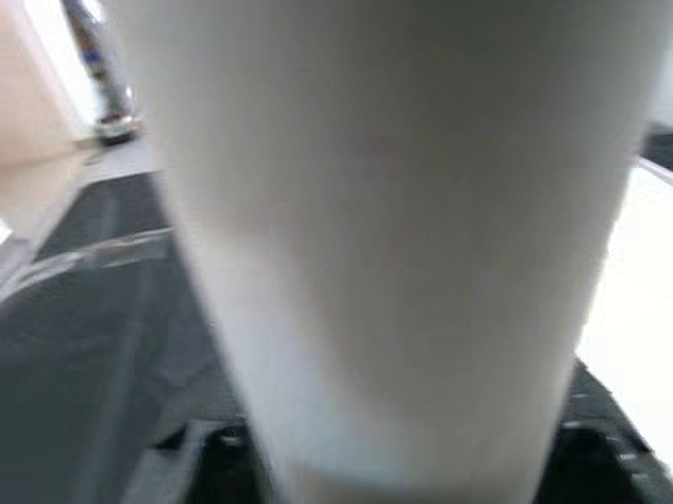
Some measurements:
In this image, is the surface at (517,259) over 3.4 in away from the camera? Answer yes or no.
No.
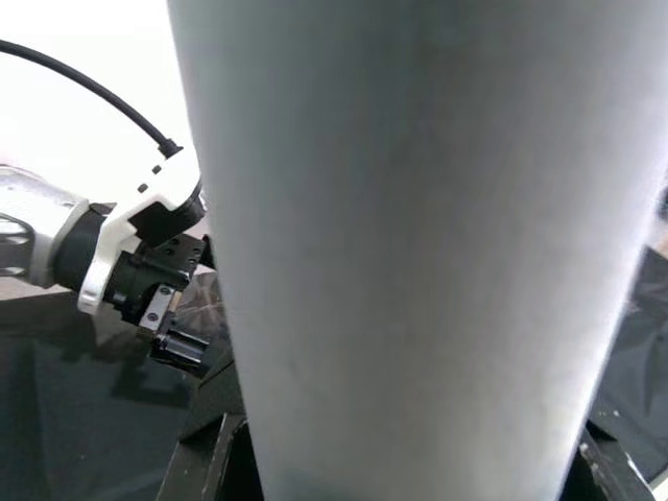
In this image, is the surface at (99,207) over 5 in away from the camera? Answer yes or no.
Yes.
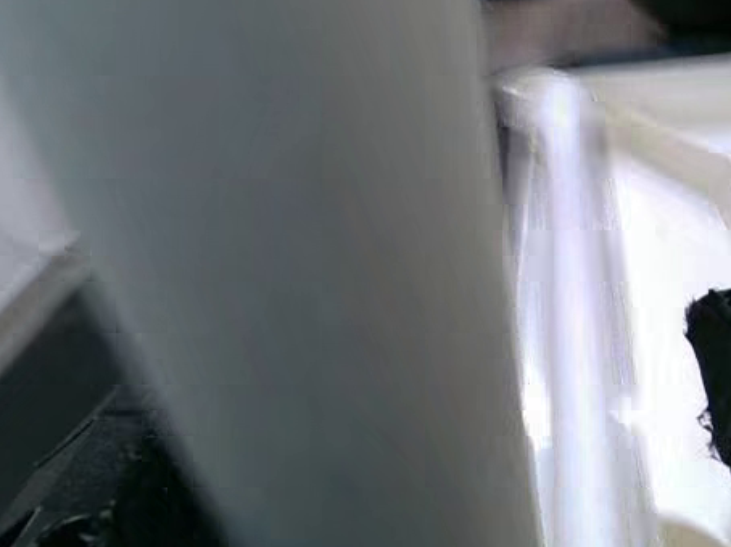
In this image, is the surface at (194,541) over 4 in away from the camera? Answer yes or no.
No.
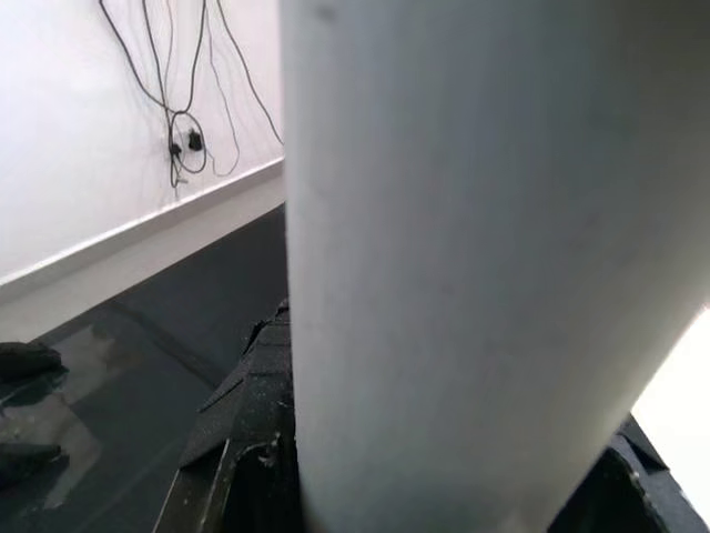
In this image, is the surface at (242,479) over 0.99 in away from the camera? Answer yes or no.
Yes.
